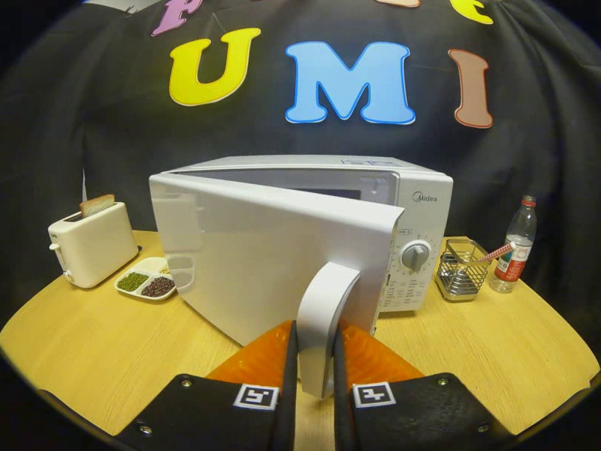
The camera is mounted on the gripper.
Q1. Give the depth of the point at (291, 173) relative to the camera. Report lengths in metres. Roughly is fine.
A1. About 0.28 metres

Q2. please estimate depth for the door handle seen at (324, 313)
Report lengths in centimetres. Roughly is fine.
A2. About 12 centimetres

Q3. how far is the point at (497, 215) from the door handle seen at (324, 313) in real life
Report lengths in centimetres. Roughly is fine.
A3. About 74 centimetres

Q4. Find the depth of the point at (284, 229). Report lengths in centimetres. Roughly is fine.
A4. About 15 centimetres

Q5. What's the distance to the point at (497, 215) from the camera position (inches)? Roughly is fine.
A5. About 22 inches

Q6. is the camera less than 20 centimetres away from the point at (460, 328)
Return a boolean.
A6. False

